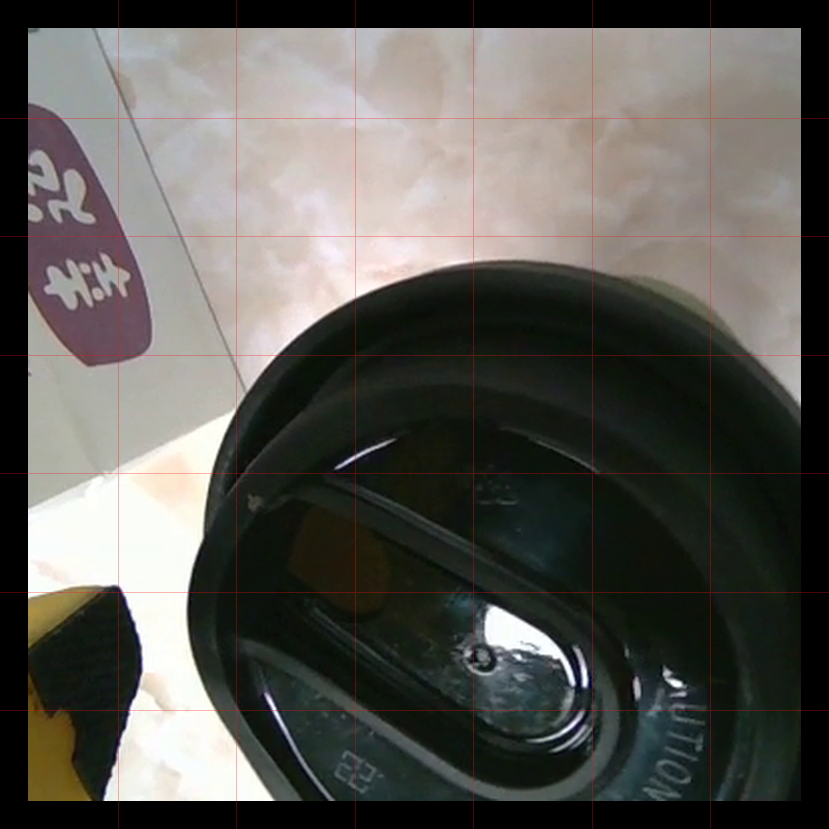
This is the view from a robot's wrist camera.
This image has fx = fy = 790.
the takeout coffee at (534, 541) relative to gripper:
Right: 0.002 metres, up: 0.008 metres, forward: 0.006 metres
